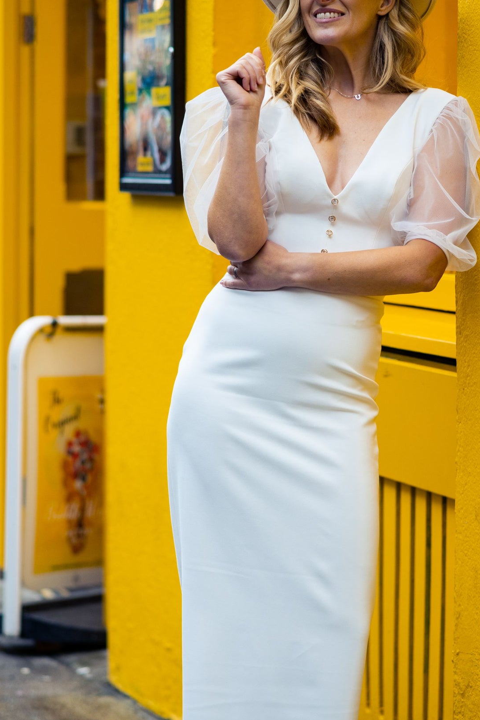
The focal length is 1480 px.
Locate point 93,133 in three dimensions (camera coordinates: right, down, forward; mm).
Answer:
(-648, -1004, 6540)

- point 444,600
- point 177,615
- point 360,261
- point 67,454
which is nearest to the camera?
point 360,261

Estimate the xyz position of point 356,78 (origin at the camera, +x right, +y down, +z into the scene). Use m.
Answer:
(0.26, -0.63, 3.30)

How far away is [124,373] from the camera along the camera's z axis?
4.98m

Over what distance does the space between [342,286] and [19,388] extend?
8.10 feet

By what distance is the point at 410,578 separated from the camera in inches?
159

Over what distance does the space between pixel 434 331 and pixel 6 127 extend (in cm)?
301

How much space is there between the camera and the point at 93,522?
224 inches

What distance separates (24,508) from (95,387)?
1.80 ft

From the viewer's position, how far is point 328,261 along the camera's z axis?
312cm

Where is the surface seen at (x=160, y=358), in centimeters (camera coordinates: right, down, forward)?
(-25, 0, 472)

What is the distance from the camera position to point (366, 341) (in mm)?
3205

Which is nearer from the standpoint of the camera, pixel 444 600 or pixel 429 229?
pixel 429 229

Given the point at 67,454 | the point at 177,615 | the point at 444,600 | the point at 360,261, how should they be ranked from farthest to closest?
the point at 67,454
the point at 177,615
the point at 444,600
the point at 360,261

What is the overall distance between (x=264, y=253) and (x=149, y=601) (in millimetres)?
1965

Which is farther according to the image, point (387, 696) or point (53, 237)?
point (53, 237)

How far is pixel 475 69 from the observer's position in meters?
3.31

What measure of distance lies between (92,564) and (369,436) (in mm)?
2717

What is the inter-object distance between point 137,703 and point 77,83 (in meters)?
2.87

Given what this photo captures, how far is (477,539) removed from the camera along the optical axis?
3352mm

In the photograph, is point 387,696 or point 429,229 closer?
point 429,229

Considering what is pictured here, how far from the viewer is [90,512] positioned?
5690 mm

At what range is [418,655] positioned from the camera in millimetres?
3996
